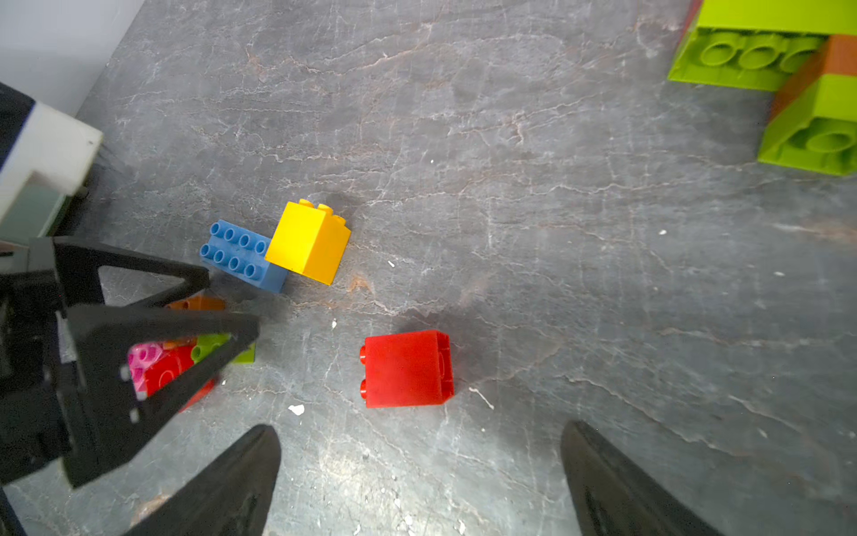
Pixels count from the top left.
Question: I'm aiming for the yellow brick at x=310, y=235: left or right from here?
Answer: Easy: left.

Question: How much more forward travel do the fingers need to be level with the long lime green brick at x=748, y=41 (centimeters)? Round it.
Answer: 12 centimeters more.

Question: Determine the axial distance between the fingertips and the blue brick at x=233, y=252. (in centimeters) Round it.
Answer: About 13 centimeters, forward only.

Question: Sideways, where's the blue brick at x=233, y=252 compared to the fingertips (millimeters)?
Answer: 135 millimeters left, approximately.

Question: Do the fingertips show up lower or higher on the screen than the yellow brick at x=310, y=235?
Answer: In the frame, the fingertips appear lower than the yellow brick at x=310, y=235.

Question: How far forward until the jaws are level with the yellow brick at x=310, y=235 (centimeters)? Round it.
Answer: I'd say 11 centimeters.

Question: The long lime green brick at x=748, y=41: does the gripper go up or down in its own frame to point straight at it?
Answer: It's up in the gripper's frame.

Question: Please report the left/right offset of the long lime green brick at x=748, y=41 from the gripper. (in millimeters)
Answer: It comes to 160 millimeters right.

